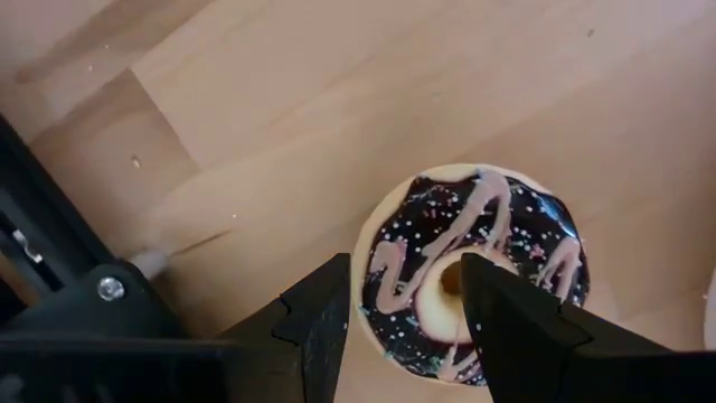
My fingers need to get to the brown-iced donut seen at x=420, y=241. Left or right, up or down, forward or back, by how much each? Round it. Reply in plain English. It needs 1cm to the right, 1cm up and 0cm back.
